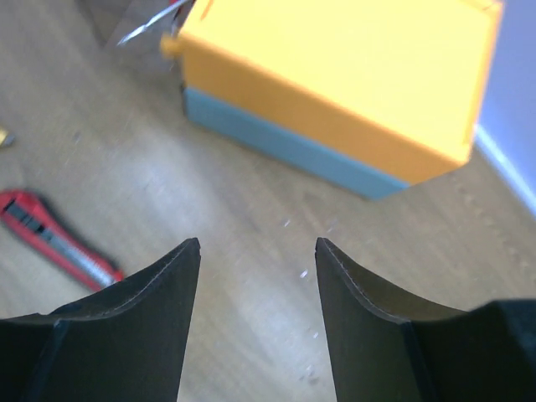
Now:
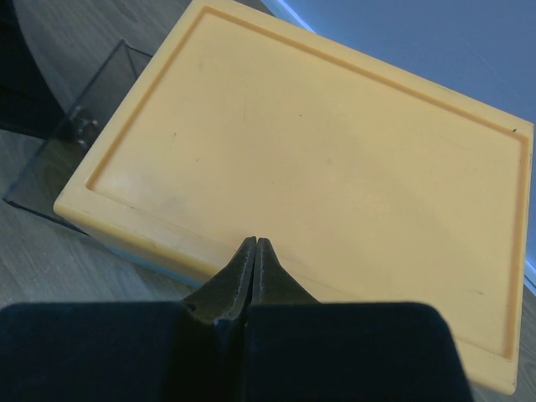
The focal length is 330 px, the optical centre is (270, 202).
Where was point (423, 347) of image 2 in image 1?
on the gripper
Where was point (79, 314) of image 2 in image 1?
on the gripper
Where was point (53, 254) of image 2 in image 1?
[127, 111]
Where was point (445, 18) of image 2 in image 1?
out of view
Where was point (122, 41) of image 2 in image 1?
out of view
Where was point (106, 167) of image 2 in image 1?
[212, 7]
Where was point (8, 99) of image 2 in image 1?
out of view
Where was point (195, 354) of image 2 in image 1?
on the gripper
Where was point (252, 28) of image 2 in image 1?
out of view
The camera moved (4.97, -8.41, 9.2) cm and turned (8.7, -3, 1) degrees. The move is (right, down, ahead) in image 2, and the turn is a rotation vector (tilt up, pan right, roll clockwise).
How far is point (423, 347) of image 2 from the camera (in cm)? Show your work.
Same point in image 1: it moves with the camera, so can't triangulate
Depth by eye ≈ 3.1 cm
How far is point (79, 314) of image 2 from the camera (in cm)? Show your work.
Same point in image 1: it moves with the camera, so can't triangulate
Depth by eye ≈ 3.4 cm
